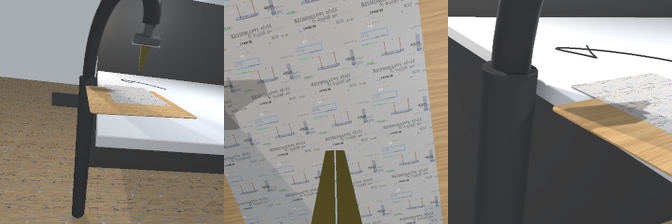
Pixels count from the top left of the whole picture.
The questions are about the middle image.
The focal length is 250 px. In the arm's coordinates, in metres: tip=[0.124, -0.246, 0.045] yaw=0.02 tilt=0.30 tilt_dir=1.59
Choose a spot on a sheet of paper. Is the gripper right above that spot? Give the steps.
Sheet of paper: at (308, 78)
Where the gripper would land: (333, 98)
Offset right in the image ≈ -0.022 m
Offset up in the image ≈ 0.019 m
Image right, in the arm's axes = (cos(yaw), sin(yaw)) = (cos(0.02), sin(0.02)) = (1.000, 0.020)
Image up, in the arm's axes = (-sin(yaw), cos(yaw)) = (-0.020, 1.000)
Move = offset right × image right + offset up × image up = -0.022 × (1.000, 0.020) + 0.019 × (-0.020, 1.000) = (-0.022, 0.019) m
New position = tip + move = (0.124, -0.246) + (-0.022, 0.019) = (0.102, -0.227) m
Length of the move = √((-0.022)² + 0.019²) = 0.029 m
Lined up (within 0.02 m)? 0.029 ≥ 0.02, so no
